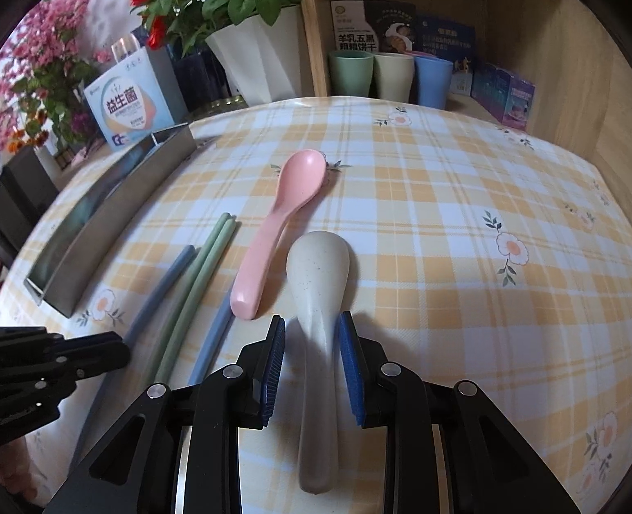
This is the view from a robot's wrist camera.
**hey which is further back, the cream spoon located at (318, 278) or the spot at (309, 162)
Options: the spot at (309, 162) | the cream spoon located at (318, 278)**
the spot at (309, 162)

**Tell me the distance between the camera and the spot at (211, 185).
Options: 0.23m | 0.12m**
0.23m

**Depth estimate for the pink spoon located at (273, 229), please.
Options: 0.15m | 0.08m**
0.15m

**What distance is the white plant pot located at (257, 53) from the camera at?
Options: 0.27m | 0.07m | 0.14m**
0.27m

